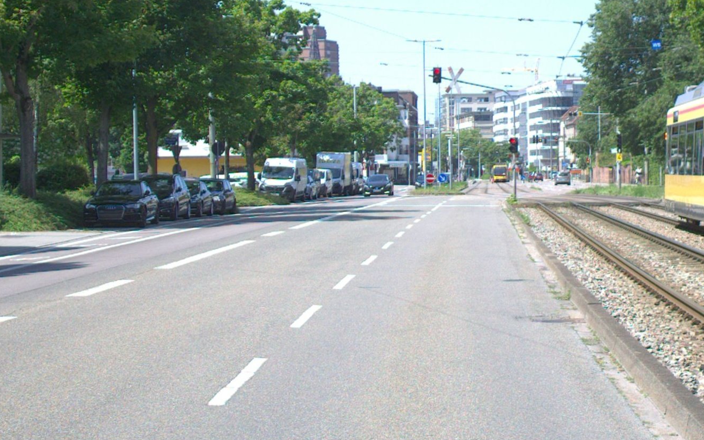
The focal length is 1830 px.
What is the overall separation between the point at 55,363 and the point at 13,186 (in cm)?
5092

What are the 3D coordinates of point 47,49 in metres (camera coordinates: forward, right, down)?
(56.41, -9.35, -5.22)

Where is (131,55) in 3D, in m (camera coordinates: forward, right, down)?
(58.50, -7.04, -5.21)

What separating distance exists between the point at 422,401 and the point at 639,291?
37.9 feet

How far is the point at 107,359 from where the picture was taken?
14.9 metres

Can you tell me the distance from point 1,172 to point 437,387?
172 ft

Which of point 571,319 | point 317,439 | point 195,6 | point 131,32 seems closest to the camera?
point 317,439

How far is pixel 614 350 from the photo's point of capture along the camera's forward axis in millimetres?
16467

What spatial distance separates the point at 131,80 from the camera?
211ft

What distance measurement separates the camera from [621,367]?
14.9m

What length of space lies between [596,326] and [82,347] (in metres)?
5.85

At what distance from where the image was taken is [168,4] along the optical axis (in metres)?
57.0

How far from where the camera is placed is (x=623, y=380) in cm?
1381

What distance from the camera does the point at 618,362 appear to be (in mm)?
15286

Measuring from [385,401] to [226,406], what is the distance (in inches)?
43.9

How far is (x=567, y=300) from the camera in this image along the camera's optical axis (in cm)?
2207

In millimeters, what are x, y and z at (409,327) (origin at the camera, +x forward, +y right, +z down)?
(18119, 565, 1062)

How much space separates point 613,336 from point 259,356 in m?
3.82

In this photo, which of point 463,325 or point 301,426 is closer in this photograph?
point 301,426

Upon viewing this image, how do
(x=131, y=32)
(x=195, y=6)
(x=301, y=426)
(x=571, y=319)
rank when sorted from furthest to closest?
(x=195, y=6), (x=131, y=32), (x=571, y=319), (x=301, y=426)

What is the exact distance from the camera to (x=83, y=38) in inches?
2205

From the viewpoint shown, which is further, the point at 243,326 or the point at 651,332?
the point at 243,326
